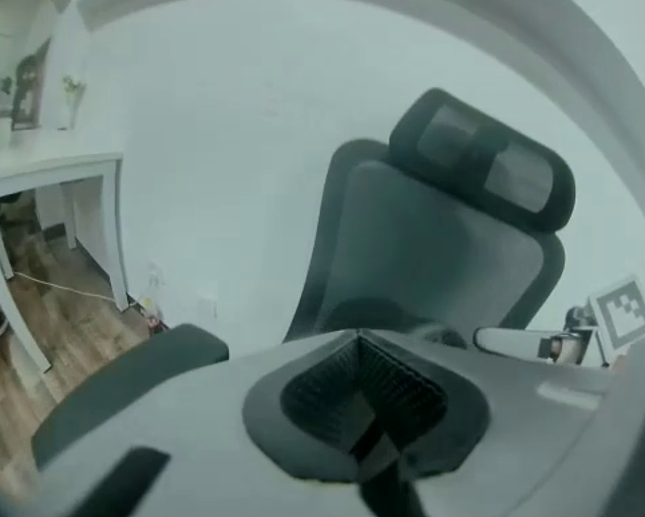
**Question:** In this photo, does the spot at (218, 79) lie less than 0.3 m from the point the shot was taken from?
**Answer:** nope

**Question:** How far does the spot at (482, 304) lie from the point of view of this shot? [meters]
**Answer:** Somewhere near 0.364 m.

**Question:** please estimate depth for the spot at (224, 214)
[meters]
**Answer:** Roughly 0.522 m from the viewpoint.

